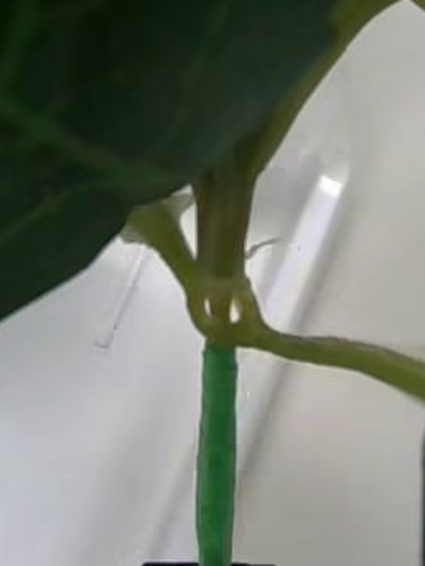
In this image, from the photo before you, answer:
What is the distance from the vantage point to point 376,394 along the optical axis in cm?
28.9

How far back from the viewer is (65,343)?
281mm

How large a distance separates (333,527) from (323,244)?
0.12m

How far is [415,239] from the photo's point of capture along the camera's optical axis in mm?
299

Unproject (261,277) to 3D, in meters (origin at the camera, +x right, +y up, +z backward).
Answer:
(0.022, 0.003, -0.295)

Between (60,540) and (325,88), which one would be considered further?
(325,88)

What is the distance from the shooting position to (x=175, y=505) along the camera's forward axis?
27.2cm

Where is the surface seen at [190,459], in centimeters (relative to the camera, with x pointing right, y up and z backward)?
(-0.9, -7.4, -27.4)

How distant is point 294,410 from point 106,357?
8.6cm

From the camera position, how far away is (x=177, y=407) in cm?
27.8

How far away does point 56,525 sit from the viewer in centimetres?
27.2

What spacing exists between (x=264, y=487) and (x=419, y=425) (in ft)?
0.24

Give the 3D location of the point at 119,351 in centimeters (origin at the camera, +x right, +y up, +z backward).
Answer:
(-4.0, -2.9, -28.1)

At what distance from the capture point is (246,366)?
0.29 meters

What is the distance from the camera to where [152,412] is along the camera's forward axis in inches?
10.94

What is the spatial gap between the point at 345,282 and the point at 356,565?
0.12 meters

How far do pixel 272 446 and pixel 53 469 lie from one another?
0.309ft

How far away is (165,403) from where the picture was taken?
0.28m

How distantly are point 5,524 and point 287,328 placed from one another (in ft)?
0.48
